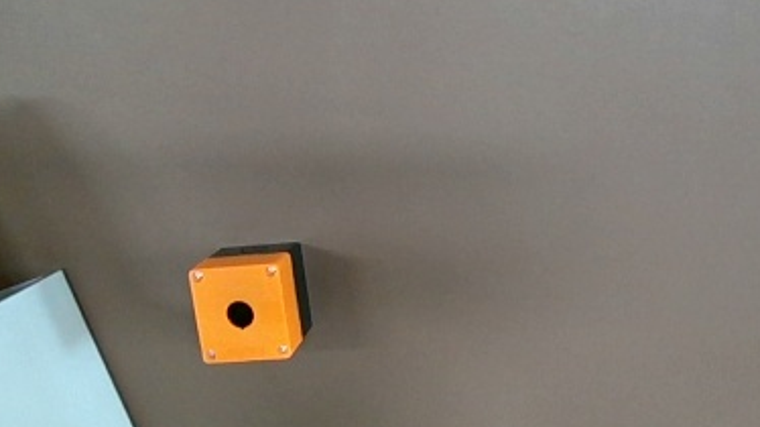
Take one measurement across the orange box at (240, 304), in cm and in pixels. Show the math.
Physical size ≈ 8.4 cm
Edge pixels: (196, 309), (305, 298)
Apparent size = √((305 - 196)² + (309 - 298)²) = 110 px
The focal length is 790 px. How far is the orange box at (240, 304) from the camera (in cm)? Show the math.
Distance = focal length × physical size / apparent size = 790 × 8.4 / 110 = 60.3 cm
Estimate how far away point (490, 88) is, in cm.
63.0
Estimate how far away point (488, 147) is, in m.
0.639
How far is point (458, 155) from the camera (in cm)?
64.2
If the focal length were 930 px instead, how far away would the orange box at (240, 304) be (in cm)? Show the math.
Distance = focal length × physical size / apparent size = 930 × 8.4 / 110 = 71.0 cm
